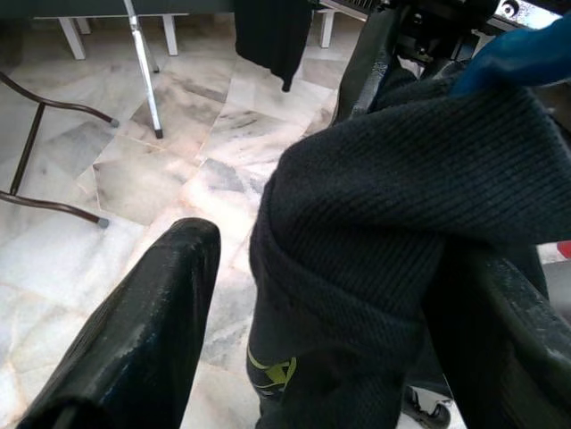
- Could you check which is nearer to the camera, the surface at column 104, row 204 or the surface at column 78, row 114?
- the surface at column 104, row 204
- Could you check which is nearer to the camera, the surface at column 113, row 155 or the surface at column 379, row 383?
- the surface at column 379, row 383
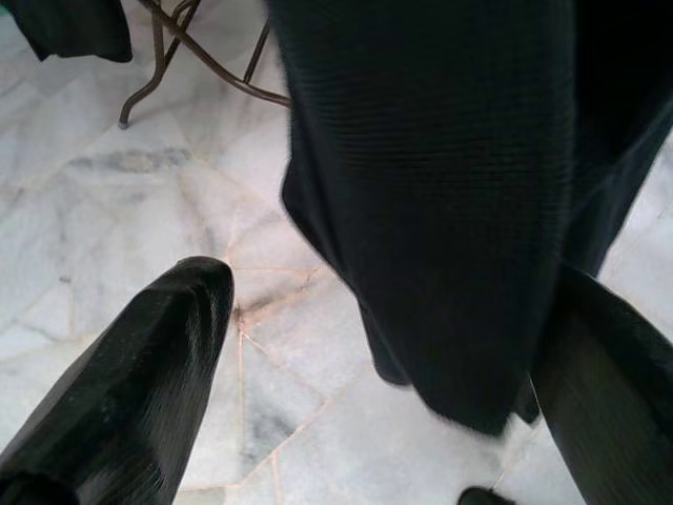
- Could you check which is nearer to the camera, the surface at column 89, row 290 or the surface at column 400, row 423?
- the surface at column 400, row 423
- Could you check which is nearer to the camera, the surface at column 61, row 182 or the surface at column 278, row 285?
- the surface at column 278, row 285
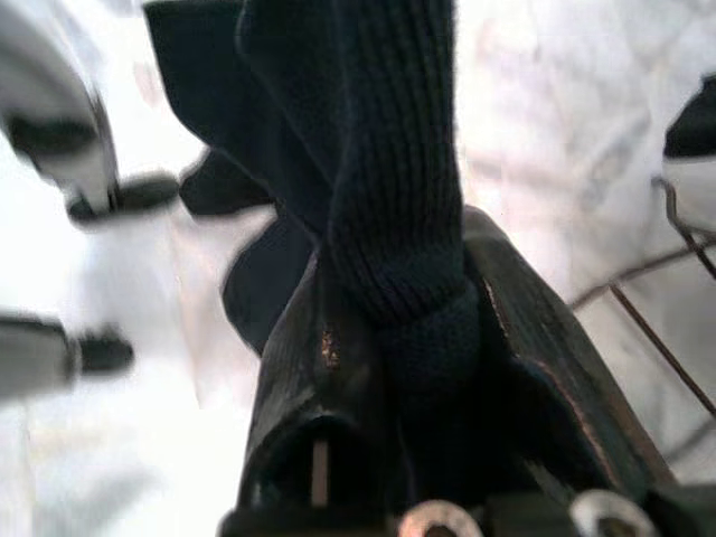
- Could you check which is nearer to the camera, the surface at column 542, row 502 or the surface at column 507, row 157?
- the surface at column 542, row 502
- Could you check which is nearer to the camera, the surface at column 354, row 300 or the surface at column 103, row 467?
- the surface at column 354, row 300
